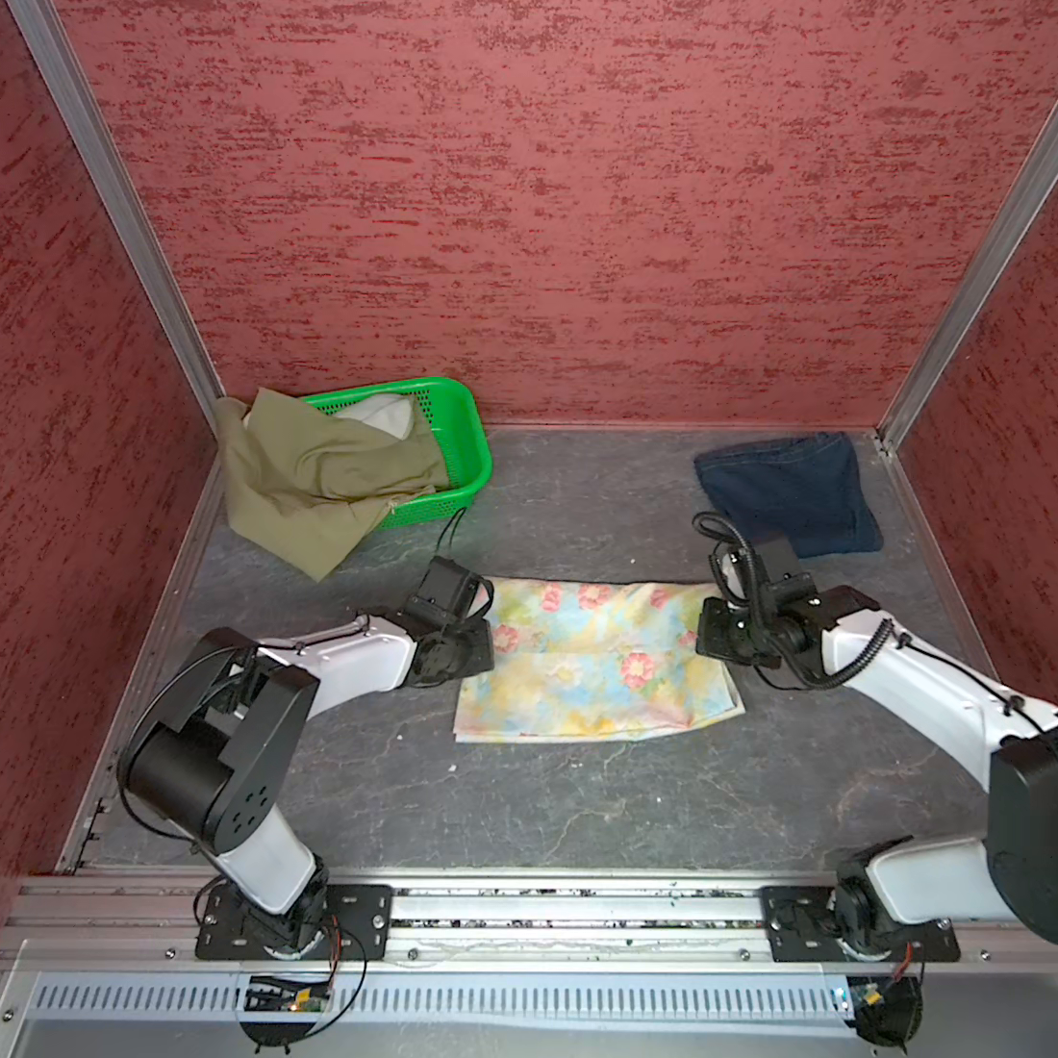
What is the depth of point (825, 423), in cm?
128.2
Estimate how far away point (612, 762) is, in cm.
87.0
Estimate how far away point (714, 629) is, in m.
0.804
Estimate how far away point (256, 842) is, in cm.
54.6
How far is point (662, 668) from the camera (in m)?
0.916
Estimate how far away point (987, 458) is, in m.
1.032
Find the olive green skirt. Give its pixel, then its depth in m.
(307, 483), 1.141 m
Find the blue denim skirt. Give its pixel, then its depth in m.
(823, 491), 1.110 m
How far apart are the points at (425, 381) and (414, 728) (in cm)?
56.7
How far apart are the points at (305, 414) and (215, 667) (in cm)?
71.8
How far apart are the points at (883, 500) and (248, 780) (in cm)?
105.7
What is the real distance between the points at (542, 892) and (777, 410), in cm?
87.0
